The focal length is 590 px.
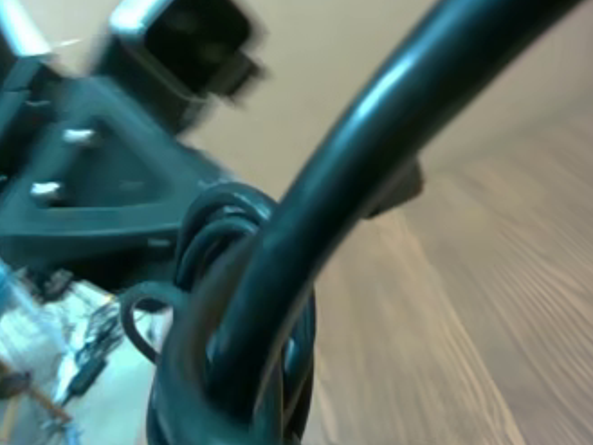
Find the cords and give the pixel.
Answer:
(406,90)

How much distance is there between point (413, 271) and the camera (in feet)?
2.50

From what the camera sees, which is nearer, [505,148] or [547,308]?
[547,308]

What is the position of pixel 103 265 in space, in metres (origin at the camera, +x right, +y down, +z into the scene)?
(-0.067, 0.015, 0.199)

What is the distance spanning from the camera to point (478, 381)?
0.57 meters

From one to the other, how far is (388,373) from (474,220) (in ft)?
0.92

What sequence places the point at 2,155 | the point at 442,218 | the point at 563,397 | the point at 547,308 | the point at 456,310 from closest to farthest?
the point at 2,155 < the point at 563,397 < the point at 547,308 < the point at 456,310 < the point at 442,218

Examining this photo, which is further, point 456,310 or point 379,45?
point 379,45

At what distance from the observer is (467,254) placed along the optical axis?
0.74 meters

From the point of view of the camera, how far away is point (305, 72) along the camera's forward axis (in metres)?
0.87

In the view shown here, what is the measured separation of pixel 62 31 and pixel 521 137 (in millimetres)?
706

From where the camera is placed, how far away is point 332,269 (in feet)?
2.77

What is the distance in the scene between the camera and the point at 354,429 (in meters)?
0.58

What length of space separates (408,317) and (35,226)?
56.5 cm

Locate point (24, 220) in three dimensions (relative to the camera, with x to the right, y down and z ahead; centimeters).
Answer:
(-8.6, -0.1, 18.0)

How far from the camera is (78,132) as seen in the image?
0.622 feet

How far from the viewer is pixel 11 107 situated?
20.8cm

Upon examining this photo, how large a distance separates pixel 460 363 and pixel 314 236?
0.58 metres
